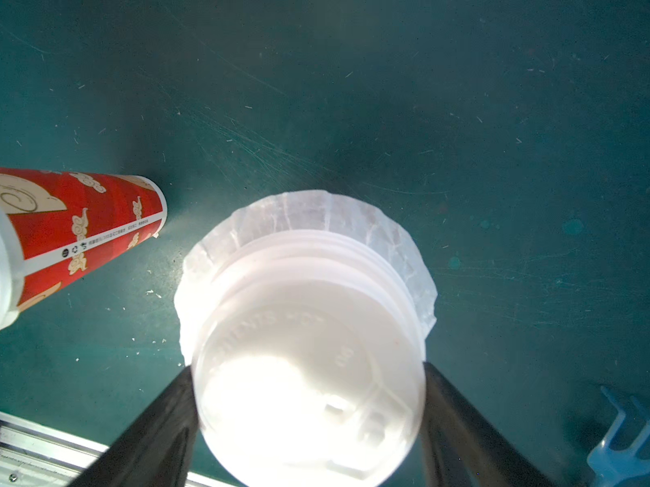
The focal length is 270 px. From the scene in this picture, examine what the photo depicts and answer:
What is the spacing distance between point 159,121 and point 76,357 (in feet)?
0.874

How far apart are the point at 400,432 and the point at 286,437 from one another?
0.109ft

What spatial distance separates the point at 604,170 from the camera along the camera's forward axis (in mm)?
286

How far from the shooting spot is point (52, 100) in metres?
0.233

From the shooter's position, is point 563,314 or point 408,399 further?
point 563,314

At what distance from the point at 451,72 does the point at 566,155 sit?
13.6 cm

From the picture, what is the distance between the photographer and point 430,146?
0.882ft

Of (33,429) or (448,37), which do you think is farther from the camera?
(33,429)

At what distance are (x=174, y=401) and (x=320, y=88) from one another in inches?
9.86

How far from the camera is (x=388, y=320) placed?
8.6 centimetres

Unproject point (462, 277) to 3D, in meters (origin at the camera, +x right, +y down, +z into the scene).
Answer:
(0.142, 0.032, 0.301)

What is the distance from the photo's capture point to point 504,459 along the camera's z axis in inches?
2.57

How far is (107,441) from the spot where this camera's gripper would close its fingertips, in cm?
38.3

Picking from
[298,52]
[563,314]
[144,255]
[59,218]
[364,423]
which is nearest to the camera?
[364,423]

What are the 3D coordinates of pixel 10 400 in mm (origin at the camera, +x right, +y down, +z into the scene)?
(-373, 174, 300)

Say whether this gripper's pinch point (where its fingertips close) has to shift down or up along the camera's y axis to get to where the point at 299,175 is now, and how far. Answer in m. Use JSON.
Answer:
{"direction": "up", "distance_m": 0.109}

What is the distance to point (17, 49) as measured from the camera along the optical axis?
0.221 meters

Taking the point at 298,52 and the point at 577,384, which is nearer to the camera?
the point at 298,52

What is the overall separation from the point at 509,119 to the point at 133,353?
1.479 feet

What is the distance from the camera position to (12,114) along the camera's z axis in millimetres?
233

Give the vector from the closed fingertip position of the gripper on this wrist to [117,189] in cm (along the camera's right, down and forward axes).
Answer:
(-14.6, -8.3, 9.0)

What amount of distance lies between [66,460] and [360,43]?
546mm

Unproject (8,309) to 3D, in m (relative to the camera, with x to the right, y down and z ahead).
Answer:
(-0.140, 0.027, 0.110)

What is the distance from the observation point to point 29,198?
0.386 feet

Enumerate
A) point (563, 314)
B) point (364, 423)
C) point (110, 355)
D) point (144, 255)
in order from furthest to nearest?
1. point (563, 314)
2. point (110, 355)
3. point (144, 255)
4. point (364, 423)

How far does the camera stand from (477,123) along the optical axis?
0.267 m

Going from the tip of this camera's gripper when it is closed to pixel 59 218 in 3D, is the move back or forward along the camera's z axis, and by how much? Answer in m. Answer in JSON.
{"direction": "forward", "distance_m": 0.033}
